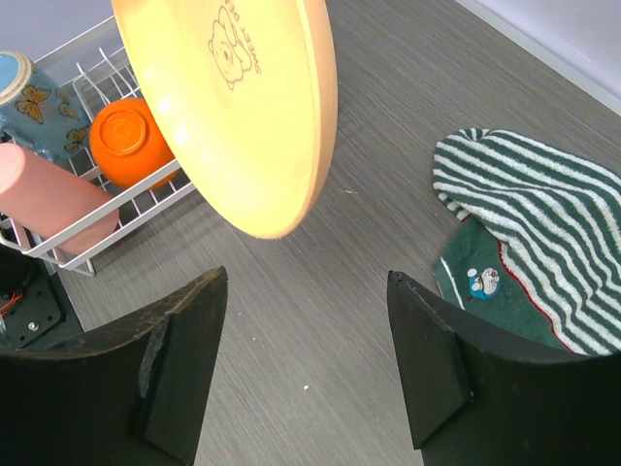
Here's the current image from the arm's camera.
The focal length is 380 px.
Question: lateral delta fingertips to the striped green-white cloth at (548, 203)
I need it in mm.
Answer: 236 mm right.

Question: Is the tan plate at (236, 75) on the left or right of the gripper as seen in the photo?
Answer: Left.

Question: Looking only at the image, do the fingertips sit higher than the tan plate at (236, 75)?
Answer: No.

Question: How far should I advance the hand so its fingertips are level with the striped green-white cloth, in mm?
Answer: 180 mm.

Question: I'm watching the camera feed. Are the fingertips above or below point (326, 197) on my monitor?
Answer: Below.

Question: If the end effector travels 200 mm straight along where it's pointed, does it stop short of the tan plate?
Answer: No.

